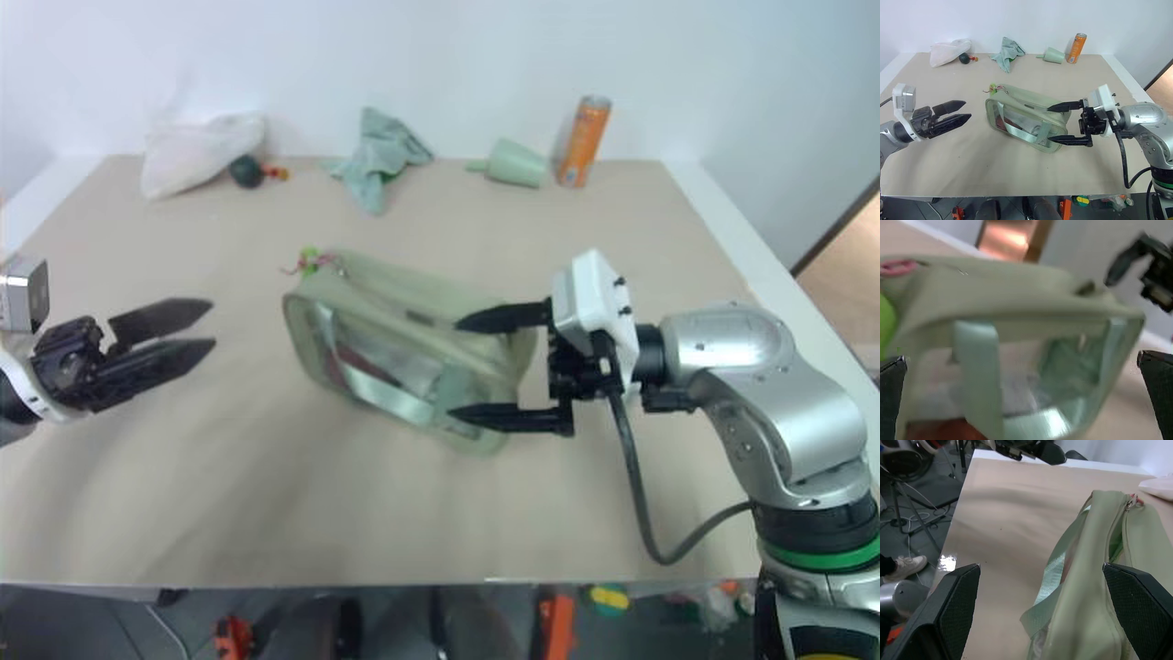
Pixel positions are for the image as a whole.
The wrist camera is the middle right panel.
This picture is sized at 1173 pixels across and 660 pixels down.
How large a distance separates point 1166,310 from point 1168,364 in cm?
26.9

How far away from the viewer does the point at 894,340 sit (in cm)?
16.7

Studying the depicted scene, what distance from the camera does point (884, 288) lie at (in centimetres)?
18.9

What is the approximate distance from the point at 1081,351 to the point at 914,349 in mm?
156

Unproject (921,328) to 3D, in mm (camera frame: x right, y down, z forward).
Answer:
(-54, -1, 169)

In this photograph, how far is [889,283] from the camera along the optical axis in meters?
0.191

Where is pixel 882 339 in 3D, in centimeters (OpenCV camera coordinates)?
(-7.8, 0.5, 17.7)

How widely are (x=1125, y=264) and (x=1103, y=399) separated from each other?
0.439 feet

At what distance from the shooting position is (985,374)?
19.4cm

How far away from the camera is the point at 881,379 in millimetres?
81

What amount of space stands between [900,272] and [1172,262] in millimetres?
242

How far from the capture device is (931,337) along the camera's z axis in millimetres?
175

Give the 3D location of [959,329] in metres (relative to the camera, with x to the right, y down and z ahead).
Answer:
(-0.036, 0.000, 0.180)

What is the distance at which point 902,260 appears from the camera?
20.3cm

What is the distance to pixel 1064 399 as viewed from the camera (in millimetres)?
304

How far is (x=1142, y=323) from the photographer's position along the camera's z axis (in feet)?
0.954
